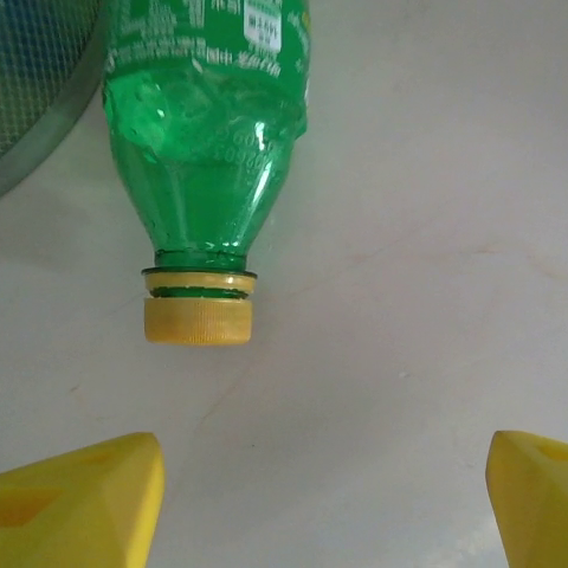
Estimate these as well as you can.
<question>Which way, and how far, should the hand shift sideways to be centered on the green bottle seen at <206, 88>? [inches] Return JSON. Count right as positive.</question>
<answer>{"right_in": -1.1}</answer>
